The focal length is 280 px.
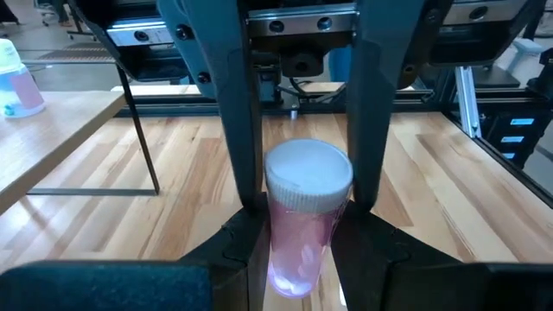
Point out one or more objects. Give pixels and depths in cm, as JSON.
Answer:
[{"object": "pink bottle", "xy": [304, 215], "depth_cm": 8.1}]

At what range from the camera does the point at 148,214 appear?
348 mm

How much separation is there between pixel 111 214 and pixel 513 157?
787mm

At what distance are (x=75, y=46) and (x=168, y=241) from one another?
5.191 meters

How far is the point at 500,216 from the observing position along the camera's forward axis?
1.097ft

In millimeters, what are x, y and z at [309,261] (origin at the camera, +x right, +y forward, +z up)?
(11, 98, -36)

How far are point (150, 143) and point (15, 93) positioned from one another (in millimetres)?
249

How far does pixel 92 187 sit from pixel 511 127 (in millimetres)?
780

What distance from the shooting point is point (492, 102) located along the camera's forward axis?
0.560 metres

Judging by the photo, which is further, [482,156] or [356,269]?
[482,156]

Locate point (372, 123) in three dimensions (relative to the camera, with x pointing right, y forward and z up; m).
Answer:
(0.030, 0.087, 0.011)

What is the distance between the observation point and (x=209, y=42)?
0.257ft

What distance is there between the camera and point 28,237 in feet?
1.051

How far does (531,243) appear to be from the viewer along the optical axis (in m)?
0.302

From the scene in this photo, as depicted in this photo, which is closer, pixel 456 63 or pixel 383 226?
pixel 383 226

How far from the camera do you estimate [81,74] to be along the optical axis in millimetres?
3315

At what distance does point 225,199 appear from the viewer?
0.369 meters

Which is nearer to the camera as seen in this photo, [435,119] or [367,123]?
[367,123]
